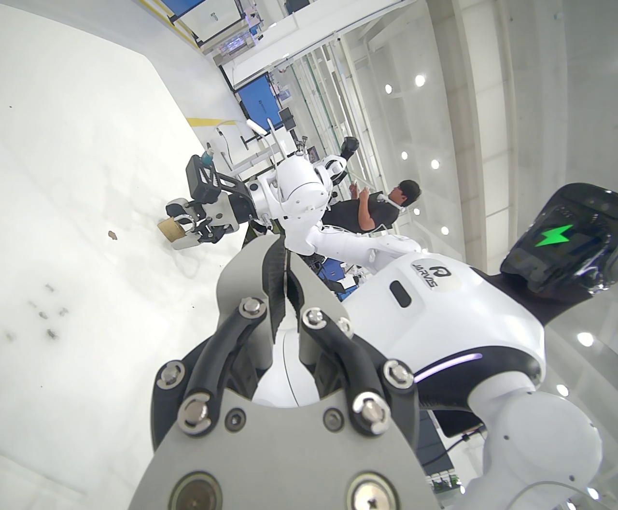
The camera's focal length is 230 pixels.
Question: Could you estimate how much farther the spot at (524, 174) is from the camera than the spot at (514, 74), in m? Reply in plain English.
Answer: The spot at (524, 174) is farther from the camera than the spot at (514, 74) by 0.51 m.

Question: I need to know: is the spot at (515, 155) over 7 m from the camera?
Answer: No

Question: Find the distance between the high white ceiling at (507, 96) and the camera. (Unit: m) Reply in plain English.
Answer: The camera depth at the high white ceiling at (507, 96) is 2.85 m.

